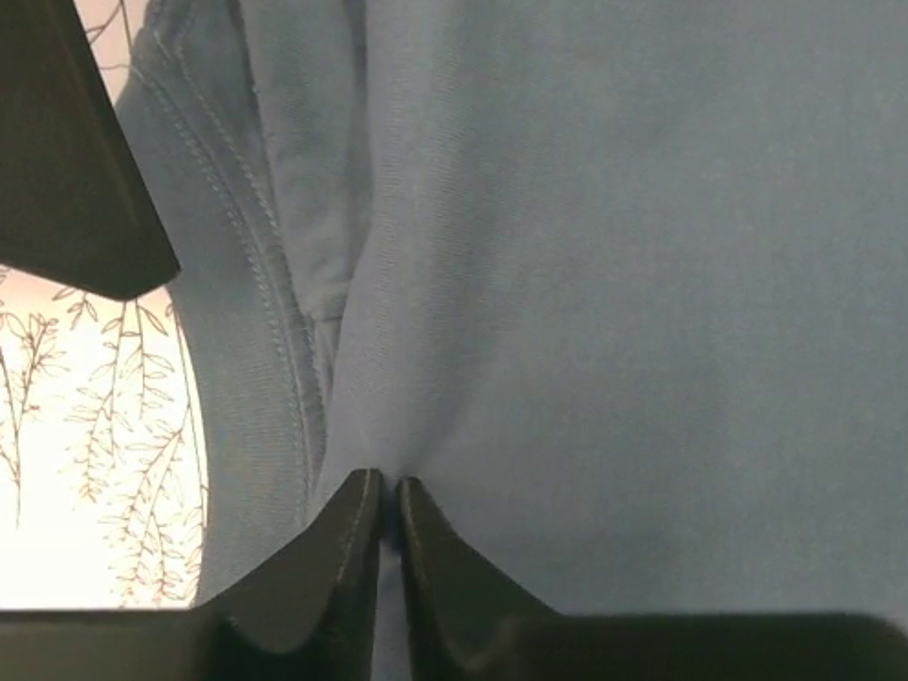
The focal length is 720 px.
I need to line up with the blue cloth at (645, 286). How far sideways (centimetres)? right by 5.5 centimetres
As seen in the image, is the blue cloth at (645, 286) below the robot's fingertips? no
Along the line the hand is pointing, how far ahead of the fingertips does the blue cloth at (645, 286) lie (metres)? 0.034 metres
